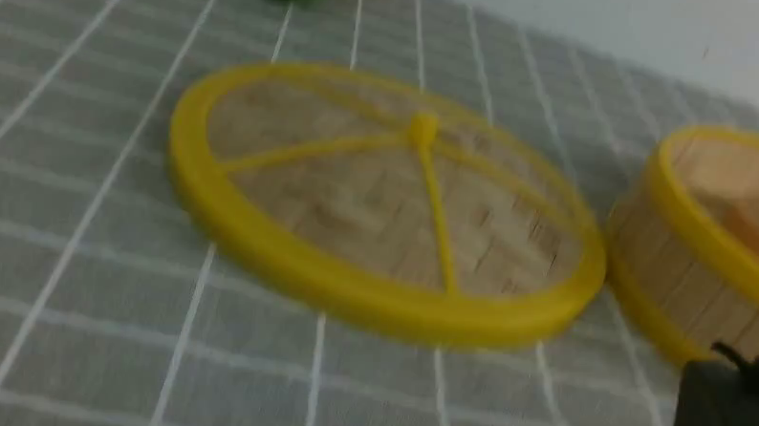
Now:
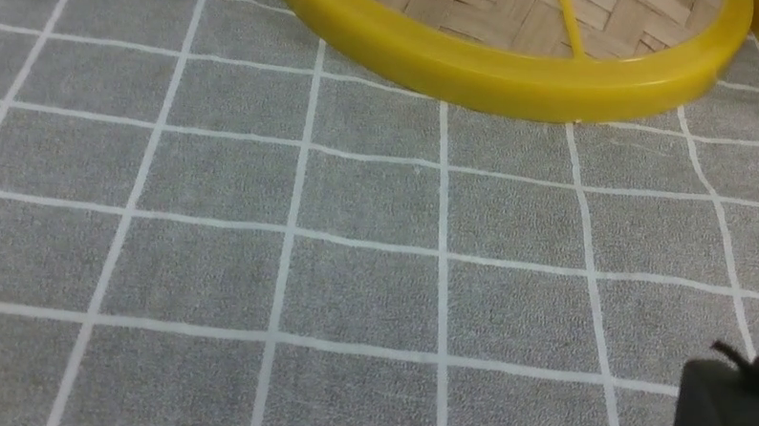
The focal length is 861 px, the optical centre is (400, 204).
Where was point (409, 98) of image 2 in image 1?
[290, 309]
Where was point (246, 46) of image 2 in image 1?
[136, 244]
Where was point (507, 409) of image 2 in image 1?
out of view
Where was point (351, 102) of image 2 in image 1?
[232, 307]
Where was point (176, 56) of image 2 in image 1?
[63, 248]
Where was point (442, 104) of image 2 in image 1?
[320, 318]
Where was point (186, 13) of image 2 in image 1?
[81, 208]
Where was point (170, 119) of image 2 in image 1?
[47, 306]
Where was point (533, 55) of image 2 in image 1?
[409, 282]
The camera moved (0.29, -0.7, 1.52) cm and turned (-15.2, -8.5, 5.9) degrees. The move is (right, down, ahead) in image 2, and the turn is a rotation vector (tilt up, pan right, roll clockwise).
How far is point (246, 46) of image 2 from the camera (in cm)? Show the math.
Match in image 1: (136, 244)
Lens distortion: small
Corrected for the turn = (136, 244) rotated by (15.2, 8.5, -5.9) degrees = (261, 35)
Disparity in x = 261 - 246 = 15 px
Pixels from centre = 261 - 400 = -139 px
Depth = (focal length · move right - pixels from centre · move ahead) / disparity = (861 · 0.29 - (-139) · 1.52) / 15 = (249.69 - (-211.28)) / 15 = 460.97 / 15 = 30.7 cm
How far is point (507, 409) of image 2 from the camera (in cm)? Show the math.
Match in image 1: out of view, so can't triangulate
Depth ≈ 22.2 cm
